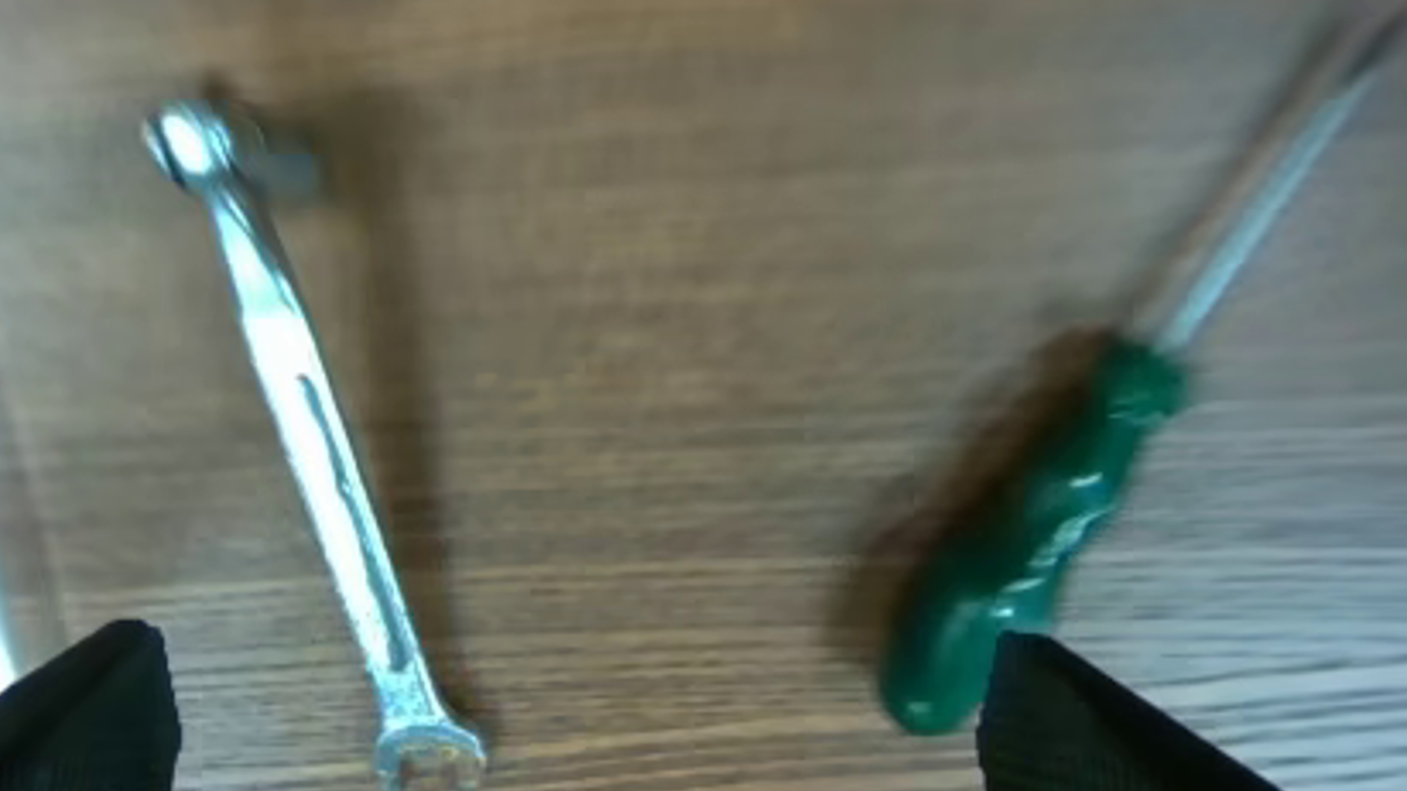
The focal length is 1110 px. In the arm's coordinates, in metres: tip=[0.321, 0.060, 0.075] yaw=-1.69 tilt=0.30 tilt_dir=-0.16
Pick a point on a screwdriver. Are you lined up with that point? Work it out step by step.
Screwdriver: at (984, 587)
Spot straight below the gripper: (571, 409)
Offset right in the picture ≈ 0.070 m
Offset up in the picture ≈ -0.029 m
Picture right, in the arm's axes = (cos(yaw), sin(yaw)) = (cos(-1.69), sin(-1.69)) = (-0.119, -0.993)
Picture up, in the arm's axes = (-sin(yaw), cos(yaw)) = (0.993, -0.119)
Move = offset right × picture right + offset up × picture up = 0.070 × (-0.119, -0.993) + (-0.029) × (0.993, -0.119) = (-0.037, -0.066) m
Target = tip + move = (0.321, 0.060) + (-0.037, -0.066) = (0.284, -0.006) m
Distance to move = √((-0.037)² + (-0.066)²) = 0.076 m
Lined up (within 0.02 m)? 0.076 ≥ 0.02, so no
